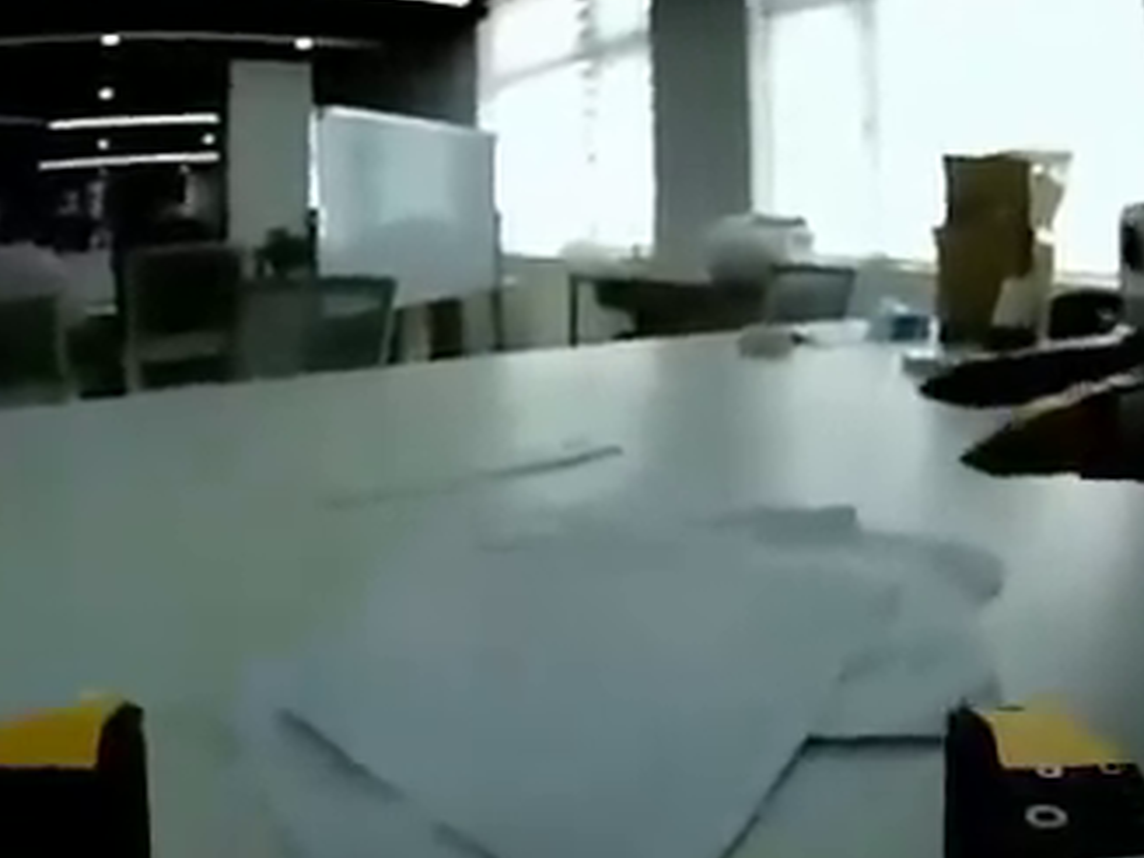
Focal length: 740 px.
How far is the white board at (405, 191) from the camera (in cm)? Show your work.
True size ≈ 59.7 cm
Endpoints: (403, 117), (410, 303)
Apparent size = √((410 − 403)² + (303 − 117)²) = 186 px
Depth = focal length × true size / apparent size = 740 × 59.7 / 186 = 237.5 cm
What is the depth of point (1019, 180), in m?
1.341
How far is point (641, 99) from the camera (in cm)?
362.7
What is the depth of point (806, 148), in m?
2.844
